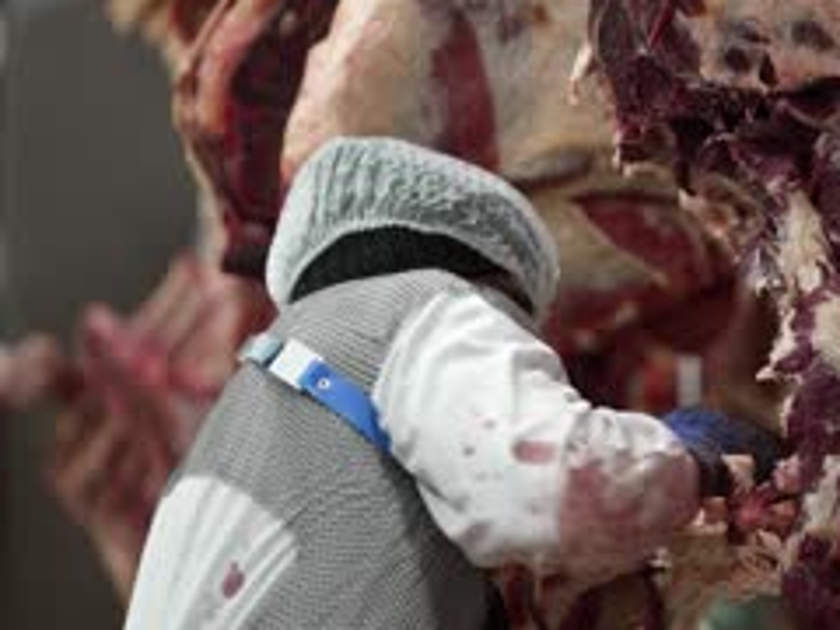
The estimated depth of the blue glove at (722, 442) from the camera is 13.2 feet.
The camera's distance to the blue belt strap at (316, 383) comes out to 13.3 feet.
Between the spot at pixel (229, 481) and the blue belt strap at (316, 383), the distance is 0.5 feet.
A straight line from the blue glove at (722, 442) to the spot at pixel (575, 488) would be 0.9 feet long.
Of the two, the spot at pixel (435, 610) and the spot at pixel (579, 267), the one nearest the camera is the spot at pixel (435, 610).
